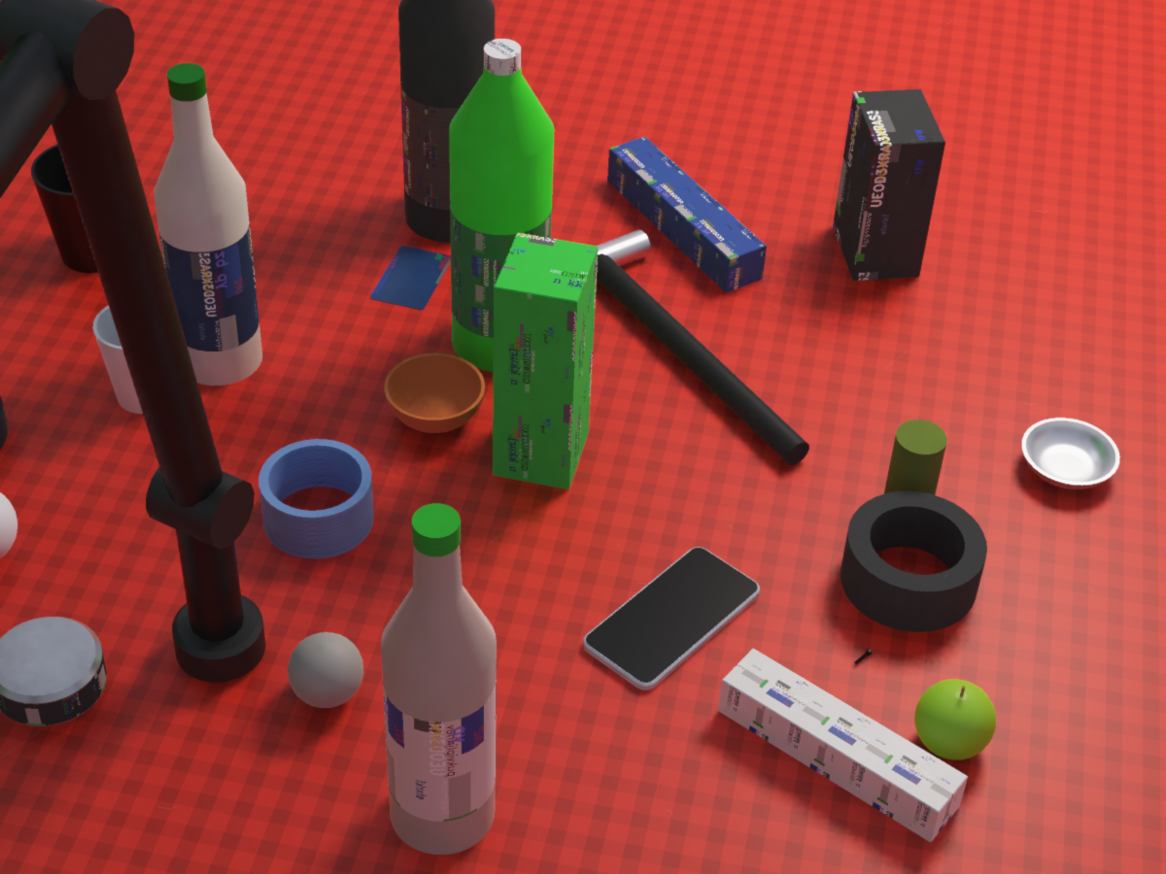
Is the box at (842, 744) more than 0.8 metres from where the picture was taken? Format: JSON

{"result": true}

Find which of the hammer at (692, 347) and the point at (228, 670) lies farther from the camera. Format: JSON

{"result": "hammer at (692, 347)"}

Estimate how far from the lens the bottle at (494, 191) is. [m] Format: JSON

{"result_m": 1.64}

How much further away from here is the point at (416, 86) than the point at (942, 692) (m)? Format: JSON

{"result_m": 0.35}

